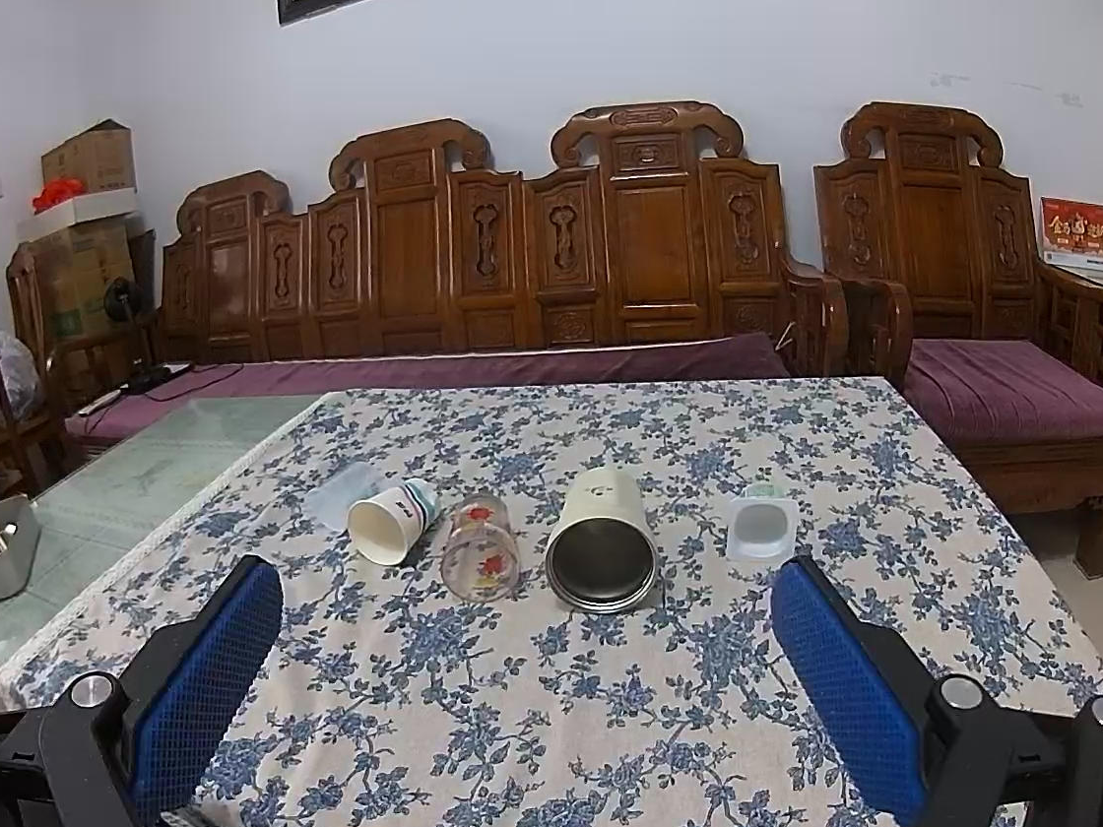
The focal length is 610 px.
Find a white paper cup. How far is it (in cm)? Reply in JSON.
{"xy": [384, 524], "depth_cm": 56.7}
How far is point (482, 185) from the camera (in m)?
1.663
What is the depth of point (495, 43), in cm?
155.6
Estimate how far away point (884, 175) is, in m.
1.364
